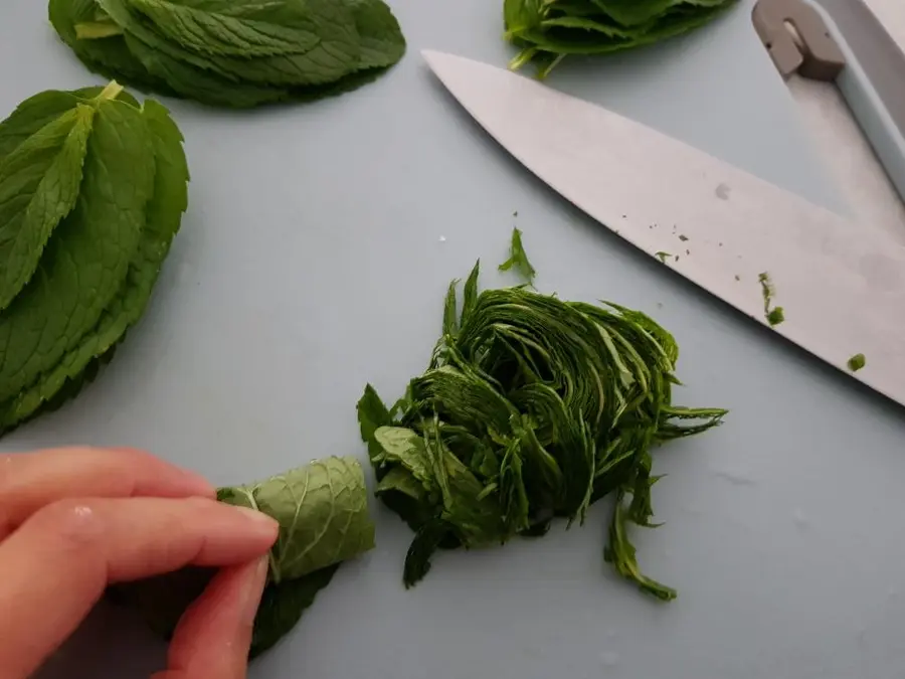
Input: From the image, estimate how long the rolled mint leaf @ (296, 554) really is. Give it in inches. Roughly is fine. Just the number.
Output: 2
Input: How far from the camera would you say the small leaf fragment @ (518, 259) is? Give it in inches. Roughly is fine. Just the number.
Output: 11
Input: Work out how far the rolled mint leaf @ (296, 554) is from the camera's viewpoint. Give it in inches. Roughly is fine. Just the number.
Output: 10
